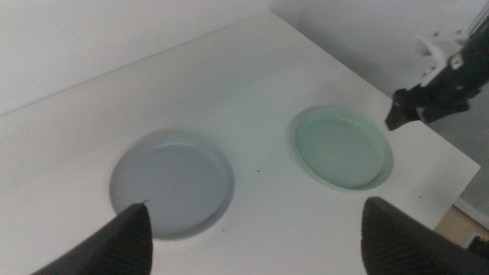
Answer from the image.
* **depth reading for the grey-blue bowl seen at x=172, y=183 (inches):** 21.8
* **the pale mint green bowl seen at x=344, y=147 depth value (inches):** 25.6
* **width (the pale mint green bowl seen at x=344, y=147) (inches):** 7.4
